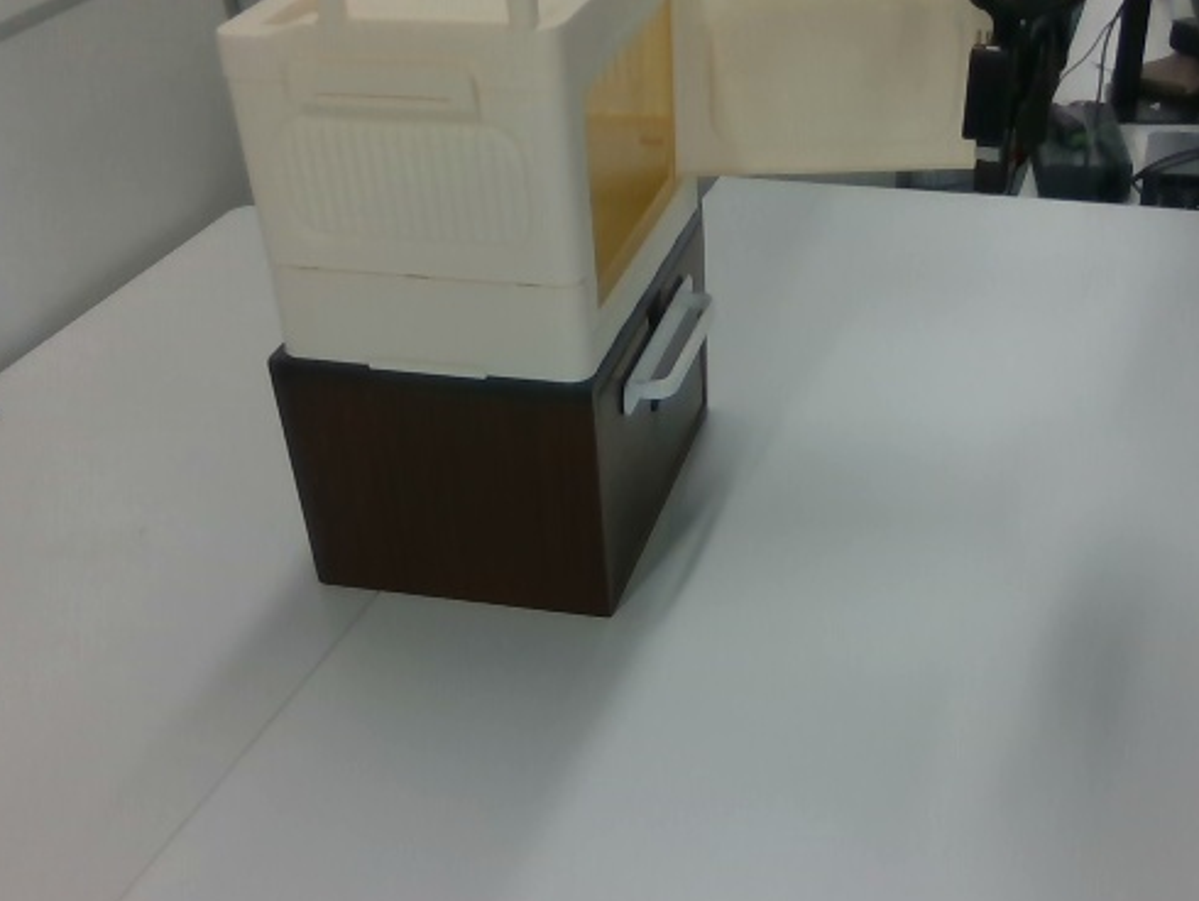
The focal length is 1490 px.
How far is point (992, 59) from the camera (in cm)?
95.4
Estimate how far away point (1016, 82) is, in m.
0.994
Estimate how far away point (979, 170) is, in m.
1.013
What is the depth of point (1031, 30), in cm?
97.6
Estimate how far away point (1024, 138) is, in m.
1.089
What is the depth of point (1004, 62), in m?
0.951
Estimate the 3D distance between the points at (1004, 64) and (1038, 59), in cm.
4.7
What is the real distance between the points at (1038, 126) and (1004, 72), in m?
0.138
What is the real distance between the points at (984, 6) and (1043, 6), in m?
0.038
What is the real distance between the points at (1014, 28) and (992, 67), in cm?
3.4
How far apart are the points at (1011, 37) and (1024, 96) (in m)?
0.039
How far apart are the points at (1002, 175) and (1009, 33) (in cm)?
9.2
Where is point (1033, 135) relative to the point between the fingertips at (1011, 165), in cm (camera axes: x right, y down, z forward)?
2.2, -2.8, 2.5
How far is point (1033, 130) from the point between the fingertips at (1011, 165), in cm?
4.5
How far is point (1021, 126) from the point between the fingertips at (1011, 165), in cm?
4.6
